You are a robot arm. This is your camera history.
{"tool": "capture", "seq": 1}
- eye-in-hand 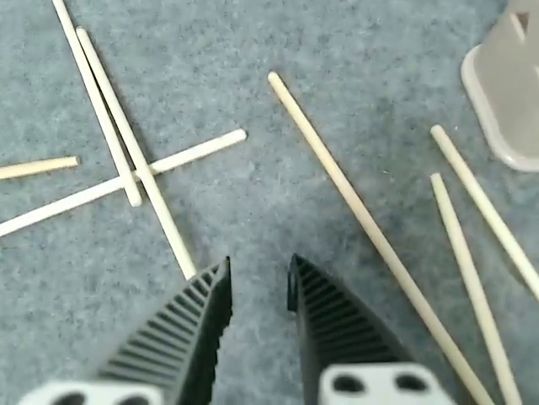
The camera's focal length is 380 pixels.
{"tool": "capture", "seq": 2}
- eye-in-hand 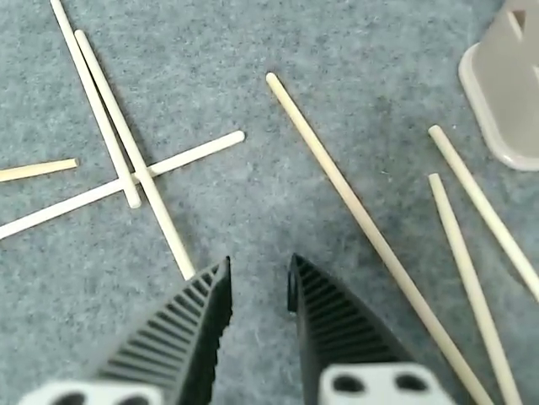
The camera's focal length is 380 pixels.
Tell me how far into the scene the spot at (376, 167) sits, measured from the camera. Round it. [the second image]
Estimated at 7 in.
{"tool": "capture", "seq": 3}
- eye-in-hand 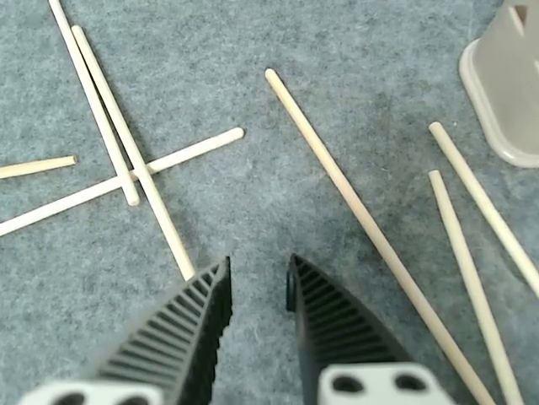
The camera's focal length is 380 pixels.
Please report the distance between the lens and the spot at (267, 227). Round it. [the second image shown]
Around 7 in.
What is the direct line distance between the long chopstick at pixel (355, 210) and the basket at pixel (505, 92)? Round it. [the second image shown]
3 in or so.
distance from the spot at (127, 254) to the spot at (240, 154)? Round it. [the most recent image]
I'd say 3 in.
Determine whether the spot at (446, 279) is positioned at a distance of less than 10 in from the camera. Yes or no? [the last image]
Yes.
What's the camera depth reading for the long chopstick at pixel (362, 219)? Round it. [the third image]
Around 7 in.
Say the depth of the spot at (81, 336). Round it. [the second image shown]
Around 7 in.
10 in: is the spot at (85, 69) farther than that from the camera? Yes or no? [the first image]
No.
